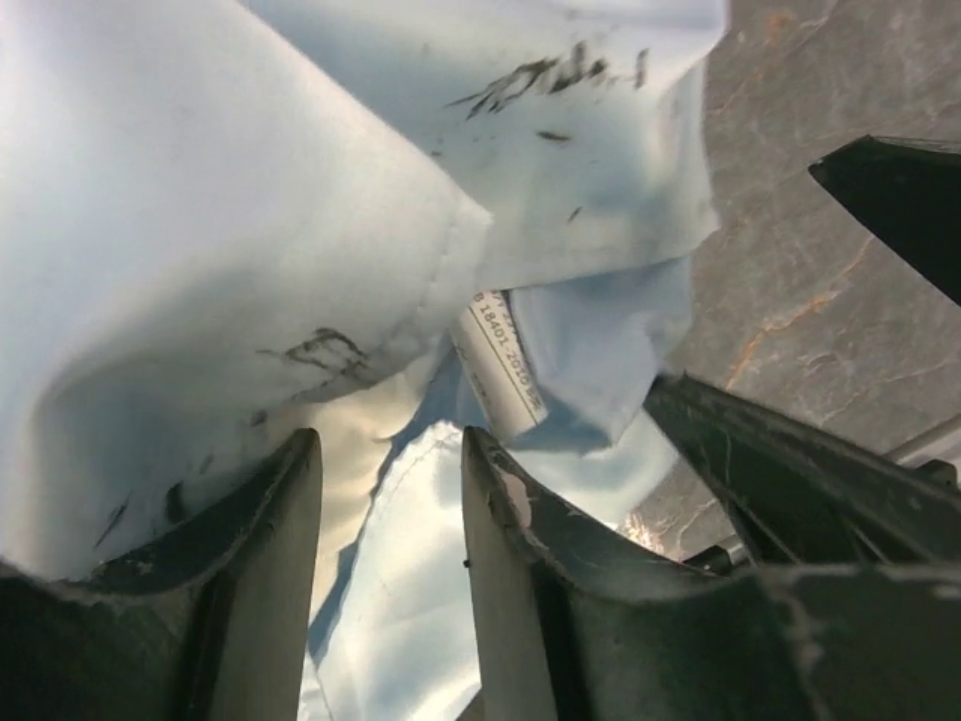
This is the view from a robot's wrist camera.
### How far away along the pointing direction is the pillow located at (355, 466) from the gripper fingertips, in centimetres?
0.6 cm.

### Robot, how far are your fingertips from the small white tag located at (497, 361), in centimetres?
3.3 cm.

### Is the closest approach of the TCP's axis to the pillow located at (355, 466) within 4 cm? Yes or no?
Yes.

